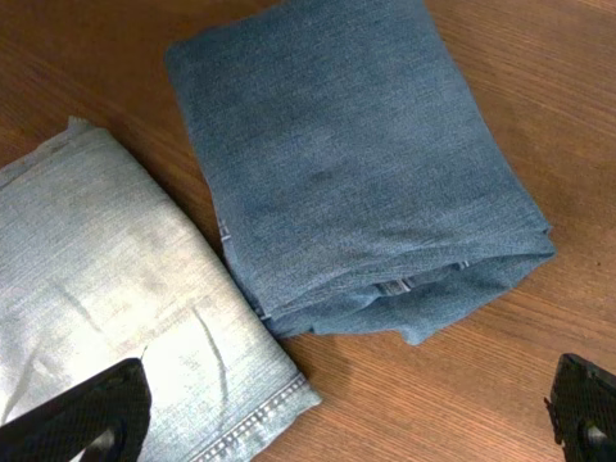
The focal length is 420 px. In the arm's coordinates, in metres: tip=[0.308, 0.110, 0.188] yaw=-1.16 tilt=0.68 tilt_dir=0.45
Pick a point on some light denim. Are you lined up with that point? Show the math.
Light denim: pixel (89, 284)
Where the gripper would land, going straight down: (362, 345)
Gap right in the picture ≈ -0.172 m
Gap up in the picture ≈ 0.037 m
Picture right, in the arm's axes = (cos(yaw), sin(yaw)) = (cos(-1.16), sin(-1.16)) = (0.399, -0.917)
Picture up, in the arm's axes = (-sin(yaw), cos(yaw)) = (0.917, 0.399)
Move = gap right × picture right + gap up × picture up = -0.172 × (0.399, -0.917) + 0.037 × (0.917, 0.399) = (-0.035, 0.172) m
New position = tip + move = (0.308, 0.110) + (-0.035, 0.172) = (0.273, 0.282) m
Distance to move = √((-0.035)² + 0.172²) = 0.176 m
Lined up (within 0.02 m)? 0.176 ≥ 0.02, so no
